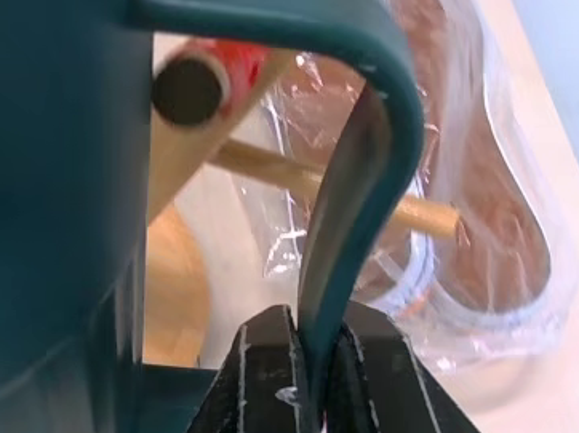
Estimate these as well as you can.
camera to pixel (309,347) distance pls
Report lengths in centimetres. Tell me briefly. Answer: It's 8.1 cm away.
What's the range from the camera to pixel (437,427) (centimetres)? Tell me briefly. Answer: The camera is 6.7 cm from pixel (437,427).
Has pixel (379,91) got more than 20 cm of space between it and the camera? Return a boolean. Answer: false
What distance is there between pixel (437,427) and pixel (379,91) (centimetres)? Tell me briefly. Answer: 3.6 cm or so.
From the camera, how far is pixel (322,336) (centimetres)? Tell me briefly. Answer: I'd say 8.0 cm.
